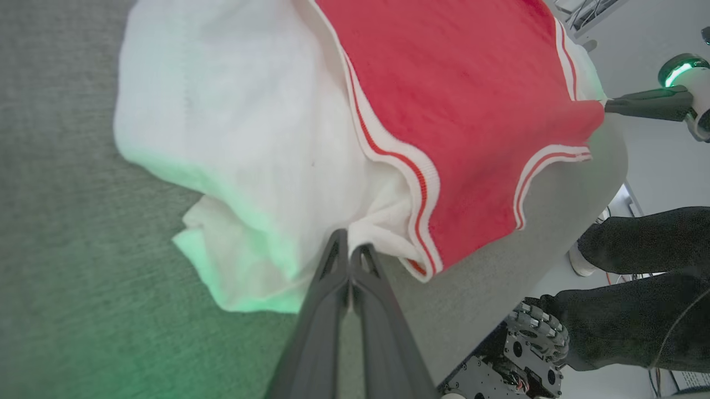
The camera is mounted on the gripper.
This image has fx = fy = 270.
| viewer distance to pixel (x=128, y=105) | 10 cm |
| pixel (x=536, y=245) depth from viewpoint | 22 cm |
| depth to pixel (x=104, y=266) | 9 cm |
